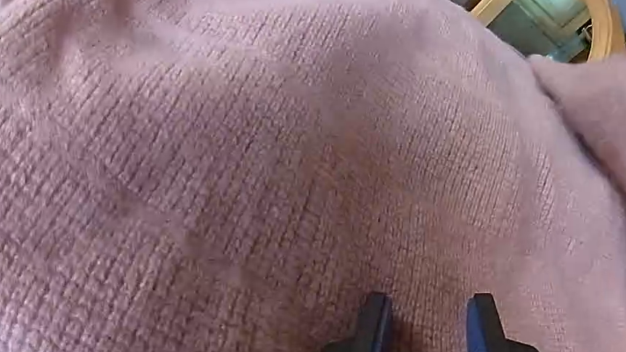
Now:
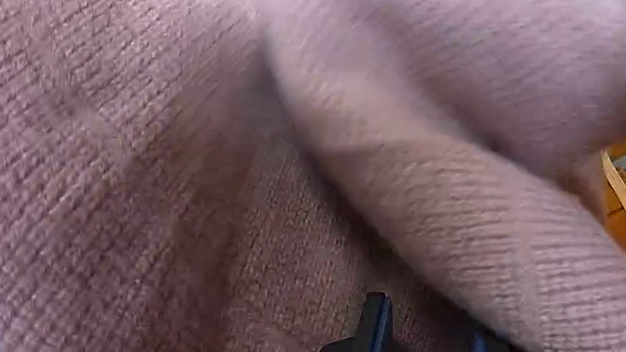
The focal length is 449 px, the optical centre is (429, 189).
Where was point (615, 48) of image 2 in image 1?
moved
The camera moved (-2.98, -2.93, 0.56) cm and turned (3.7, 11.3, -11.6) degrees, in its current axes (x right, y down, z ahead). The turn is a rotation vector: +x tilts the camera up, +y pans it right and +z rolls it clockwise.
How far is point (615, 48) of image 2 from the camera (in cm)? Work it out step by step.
Match in image 1: it moved, so can't triangulate
Depth ~ 8.4 cm
